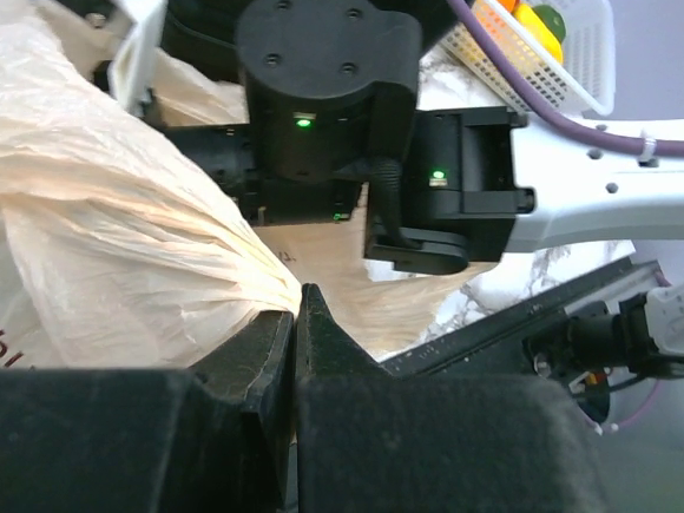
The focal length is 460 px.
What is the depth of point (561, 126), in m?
0.22
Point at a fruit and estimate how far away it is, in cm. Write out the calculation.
Location: (547, 14)
Opposite edges: (540, 5), (565, 34)
Span in the image = sqrt((565 - 540)**2 + (34 - 5)**2) = 38 px
True span ~ 5.9 cm
Distance from the camera = focal length * true span / span in the image = 460 * 5.9 / 38 = 71.4 cm
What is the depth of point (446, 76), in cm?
60.3
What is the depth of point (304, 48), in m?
0.16
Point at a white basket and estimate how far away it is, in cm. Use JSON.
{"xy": [584, 41], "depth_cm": 69.2}
